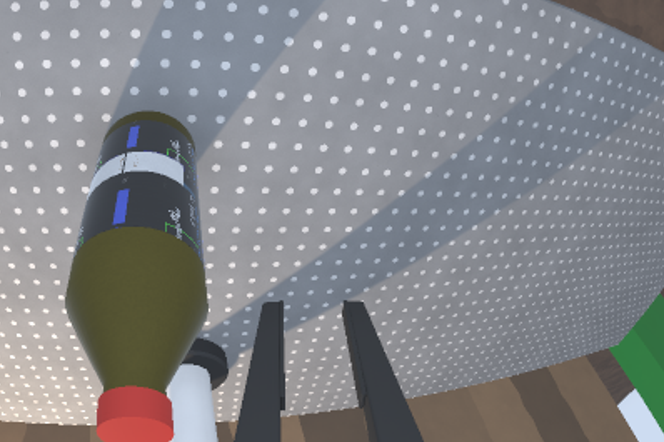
**Is the tool tip left of the bottle?
A. No
B. Yes**
A

**Is the tool tip left of the spot at 392,145?
A. No
B. Yes**
B

**Is the tool tip left of the spot at 319,24?
A. Yes
B. No**
A

